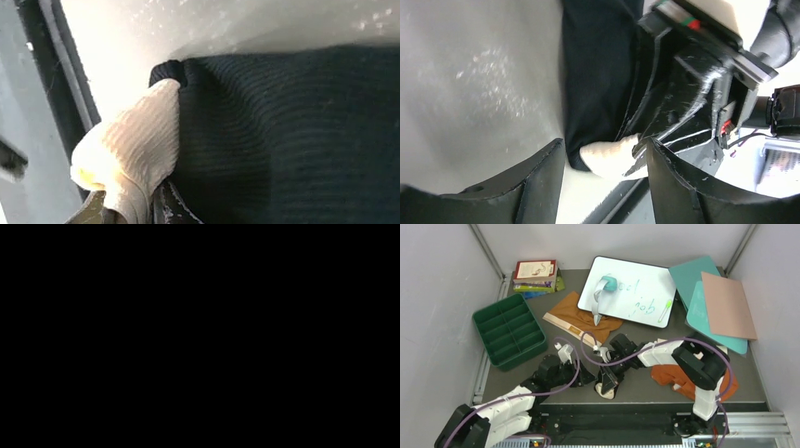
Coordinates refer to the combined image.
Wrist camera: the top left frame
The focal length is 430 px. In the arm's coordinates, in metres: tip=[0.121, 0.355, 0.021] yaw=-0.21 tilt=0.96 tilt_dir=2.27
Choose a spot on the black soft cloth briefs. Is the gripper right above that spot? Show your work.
Black soft cloth briefs: at (323, 144)
Going straight down, the gripper lands at: (166, 172)
Error right in the image ≈ 0.061 m
Error up in the image ≈ 0.034 m
Image right, in the arm's axes = (cos(yaw), sin(yaw)) = (cos(-0.21), sin(-0.21)) = (0.978, -0.208)
Image up, in the arm's axes = (-sin(yaw), cos(yaw)) = (0.208, 0.978)
Move = error right · image right + error up · image up = 0.061 · (0.978, -0.208) + 0.034 · (0.208, 0.978) = (0.067, 0.021) m
New position = tip + move = (0.121, 0.355) + (0.067, 0.021) = (0.188, 0.376) m
Length of the move = √(0.067² + 0.021²) = 0.070 m
Lined up (within 0.02 m)? 0.070 ≥ 0.02, so no
